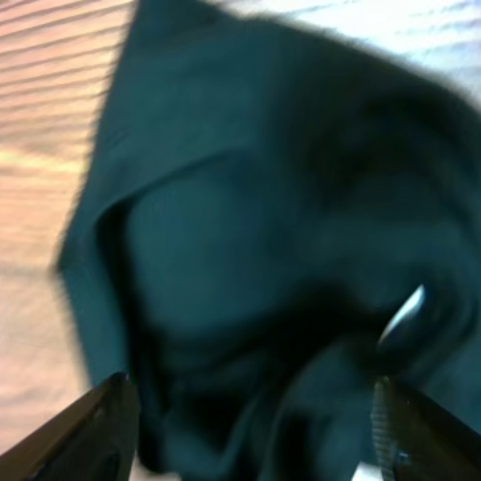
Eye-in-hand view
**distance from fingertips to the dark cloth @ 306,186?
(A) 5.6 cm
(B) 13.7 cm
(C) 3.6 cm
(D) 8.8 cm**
B

